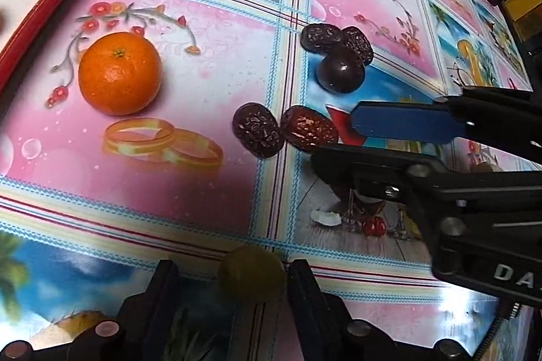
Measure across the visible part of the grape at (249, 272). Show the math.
Physical size: about 2.3 cm
Opposite edges: (246, 244), (254, 303)
Apparent size = sqrt((254 - 246)^2 + (303 - 244)^2) = 60 px
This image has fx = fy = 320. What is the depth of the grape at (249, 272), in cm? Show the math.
Depth = focal length * physical size / apparent size = 320 * 2.3 / 60 = 12.3 cm
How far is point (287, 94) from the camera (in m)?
0.17
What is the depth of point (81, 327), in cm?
11.0
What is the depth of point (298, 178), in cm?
15.4
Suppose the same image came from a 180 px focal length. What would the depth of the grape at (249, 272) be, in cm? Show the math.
Depth = focal length * physical size / apparent size = 180 * 2.3 / 60 = 6.9 cm
